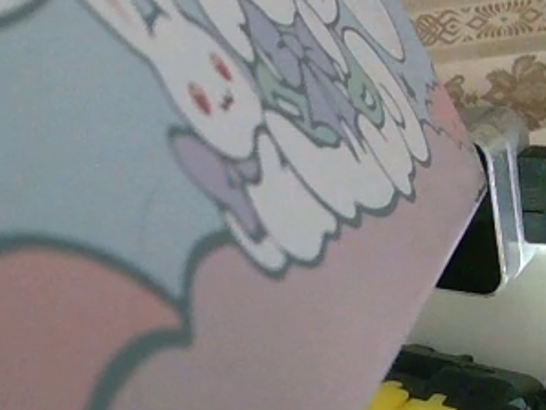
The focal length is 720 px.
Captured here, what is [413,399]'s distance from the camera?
16.7 cm

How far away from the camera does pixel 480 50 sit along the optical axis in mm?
694

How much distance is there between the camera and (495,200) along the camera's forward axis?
16.6cm

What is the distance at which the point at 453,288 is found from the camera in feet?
0.60

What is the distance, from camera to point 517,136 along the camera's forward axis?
0.16 metres

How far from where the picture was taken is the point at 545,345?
0.18 meters

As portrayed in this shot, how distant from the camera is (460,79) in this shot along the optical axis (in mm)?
702

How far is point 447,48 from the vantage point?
0.70 m

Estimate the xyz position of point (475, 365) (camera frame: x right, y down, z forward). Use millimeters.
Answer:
(50, 40, 183)

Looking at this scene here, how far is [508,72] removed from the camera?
689mm
